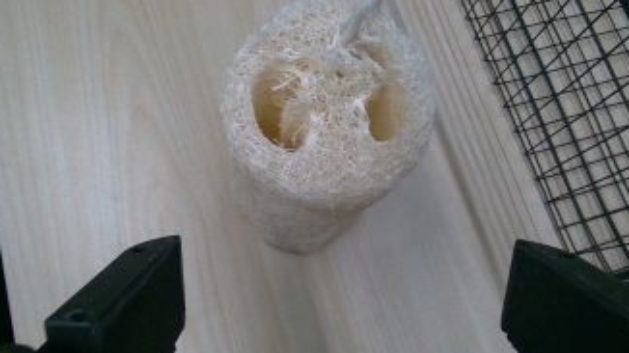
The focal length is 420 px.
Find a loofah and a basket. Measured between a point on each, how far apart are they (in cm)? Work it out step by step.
Loofah: pixel (328, 108), depth ≈ 11.9 cm
Basket: pixel (626, 164), depth ≈ 20.8 cm
Difference in the image plane ≈ 15.5 cm
Depth difference = 20.8 - 11.9 = 8.9 cm
Total distance = √(difference in the image plane² + depth difference²) = √(15.5² + 8.9²) = 17.9 cm
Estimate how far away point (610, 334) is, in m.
0.068
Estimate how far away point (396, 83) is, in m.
0.119
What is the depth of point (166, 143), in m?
0.193
